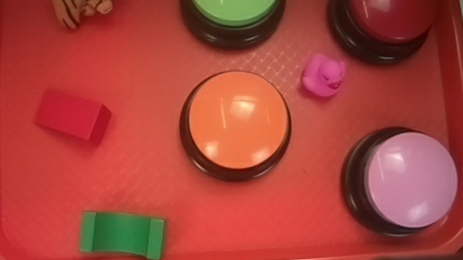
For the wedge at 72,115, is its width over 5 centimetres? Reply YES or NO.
NO
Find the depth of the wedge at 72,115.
29 centimetres
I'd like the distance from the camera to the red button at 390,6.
28 centimetres
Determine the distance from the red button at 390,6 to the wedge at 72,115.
26 centimetres
